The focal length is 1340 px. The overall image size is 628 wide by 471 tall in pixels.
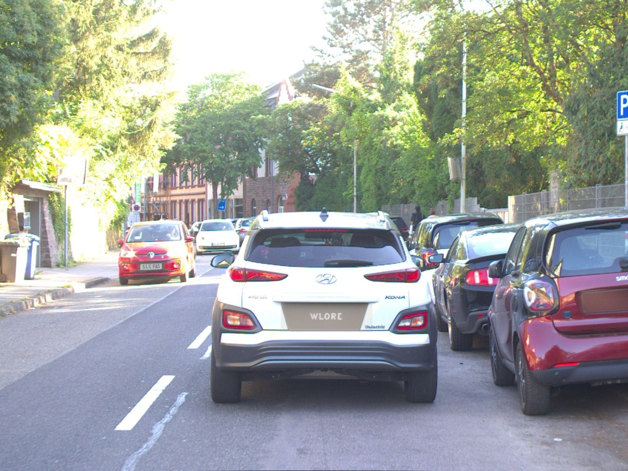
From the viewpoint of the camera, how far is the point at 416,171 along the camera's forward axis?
192ft

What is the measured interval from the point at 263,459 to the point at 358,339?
70.6 inches

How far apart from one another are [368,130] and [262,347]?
59.6 metres

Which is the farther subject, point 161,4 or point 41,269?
point 161,4

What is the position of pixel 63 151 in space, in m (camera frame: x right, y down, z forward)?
(-6.15, -2.05, 32.92)

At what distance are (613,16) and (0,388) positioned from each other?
826 inches

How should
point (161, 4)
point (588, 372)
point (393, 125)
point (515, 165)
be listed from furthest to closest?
point (393, 125) → point (161, 4) → point (515, 165) → point (588, 372)

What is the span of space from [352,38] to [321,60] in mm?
2250

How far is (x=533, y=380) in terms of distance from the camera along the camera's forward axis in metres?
10.5

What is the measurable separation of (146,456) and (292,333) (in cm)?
191

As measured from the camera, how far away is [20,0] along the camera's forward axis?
25.3 metres

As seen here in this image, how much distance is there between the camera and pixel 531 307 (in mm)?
10196

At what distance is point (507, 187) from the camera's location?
4125 cm

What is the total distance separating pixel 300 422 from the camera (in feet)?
32.4

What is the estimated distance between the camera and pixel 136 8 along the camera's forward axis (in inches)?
1945

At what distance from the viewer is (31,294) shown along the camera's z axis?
2550 centimetres

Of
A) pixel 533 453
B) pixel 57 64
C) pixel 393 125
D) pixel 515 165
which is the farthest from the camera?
pixel 393 125

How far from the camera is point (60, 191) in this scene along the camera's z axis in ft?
129

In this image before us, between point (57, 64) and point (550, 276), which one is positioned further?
point (57, 64)

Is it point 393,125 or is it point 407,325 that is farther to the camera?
point 393,125

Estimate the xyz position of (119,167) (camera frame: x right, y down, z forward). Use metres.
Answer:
(-7.05, -2.46, 48.77)

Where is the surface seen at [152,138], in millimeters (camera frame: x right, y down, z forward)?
(-6093, -3628, 50650)

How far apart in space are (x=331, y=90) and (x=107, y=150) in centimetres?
3084
